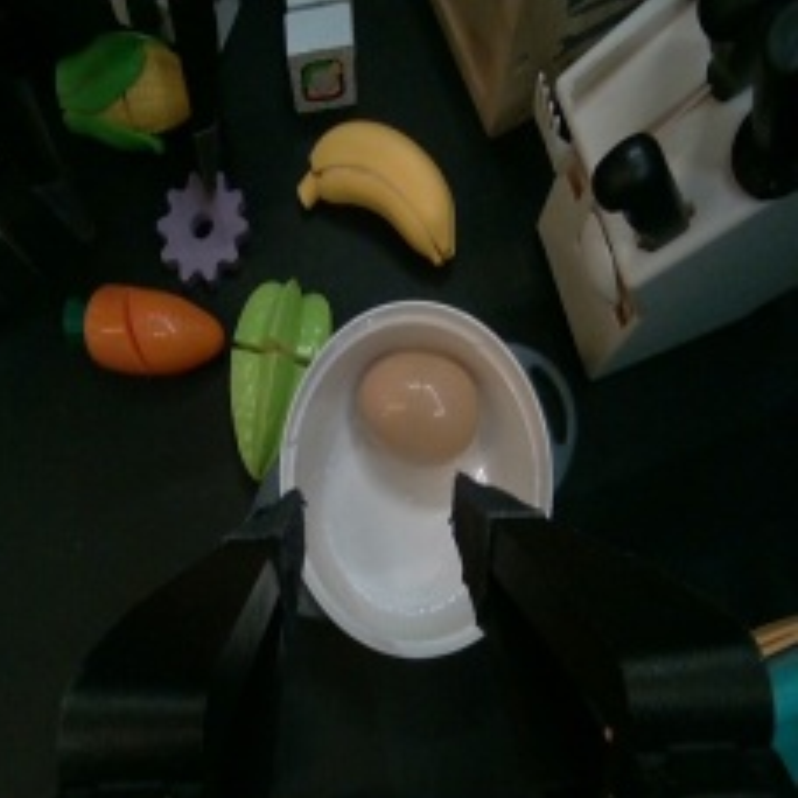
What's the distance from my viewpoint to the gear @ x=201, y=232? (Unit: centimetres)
30.3 centimetres, roughly.
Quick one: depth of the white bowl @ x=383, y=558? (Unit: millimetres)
268 millimetres from the camera.
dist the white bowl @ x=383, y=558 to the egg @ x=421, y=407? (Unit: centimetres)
Best guess: 5.9 centimetres.
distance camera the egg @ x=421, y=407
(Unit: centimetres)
Approximately 25.1 centimetres.
